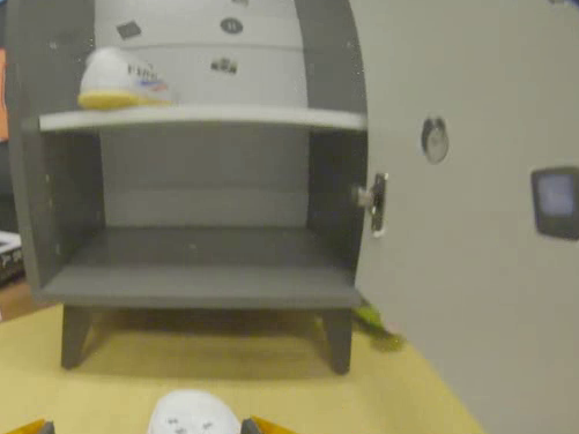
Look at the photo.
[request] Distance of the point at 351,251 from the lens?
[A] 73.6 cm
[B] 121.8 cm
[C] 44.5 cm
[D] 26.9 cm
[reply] C
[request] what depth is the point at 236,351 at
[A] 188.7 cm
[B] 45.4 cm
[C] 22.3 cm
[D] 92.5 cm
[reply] B
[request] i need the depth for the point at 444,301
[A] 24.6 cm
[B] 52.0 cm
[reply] A
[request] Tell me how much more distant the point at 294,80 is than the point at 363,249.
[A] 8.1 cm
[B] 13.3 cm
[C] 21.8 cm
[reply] C
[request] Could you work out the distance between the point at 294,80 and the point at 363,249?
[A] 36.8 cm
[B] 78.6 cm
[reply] A
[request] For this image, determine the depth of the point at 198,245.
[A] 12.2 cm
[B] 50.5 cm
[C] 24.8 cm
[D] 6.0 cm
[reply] B
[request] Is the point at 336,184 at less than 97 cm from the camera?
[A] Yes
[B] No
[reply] A
